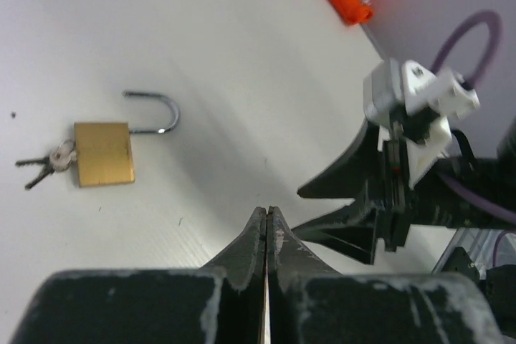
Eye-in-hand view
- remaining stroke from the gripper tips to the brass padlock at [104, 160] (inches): 5
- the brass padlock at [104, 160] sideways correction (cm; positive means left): 16
